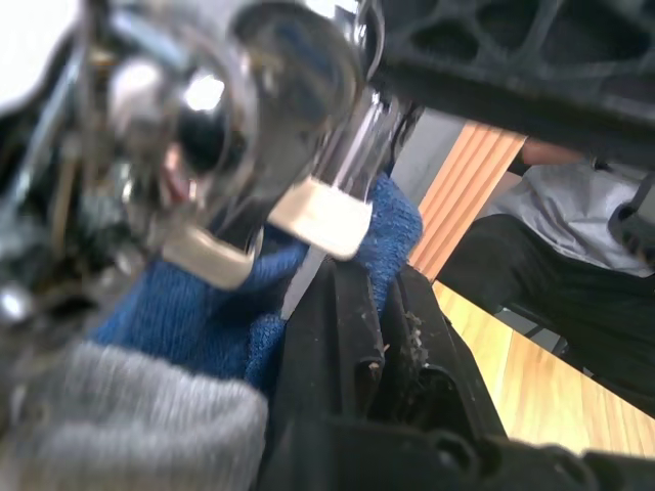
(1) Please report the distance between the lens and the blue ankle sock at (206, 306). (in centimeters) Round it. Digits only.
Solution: 7
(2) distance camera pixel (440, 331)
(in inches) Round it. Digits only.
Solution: 3
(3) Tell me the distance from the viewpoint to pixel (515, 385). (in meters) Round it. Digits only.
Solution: 0.39
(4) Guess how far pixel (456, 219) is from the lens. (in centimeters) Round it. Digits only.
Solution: 32
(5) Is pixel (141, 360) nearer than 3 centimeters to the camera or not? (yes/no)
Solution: no
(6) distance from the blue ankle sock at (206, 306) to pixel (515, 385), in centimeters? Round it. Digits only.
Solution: 40
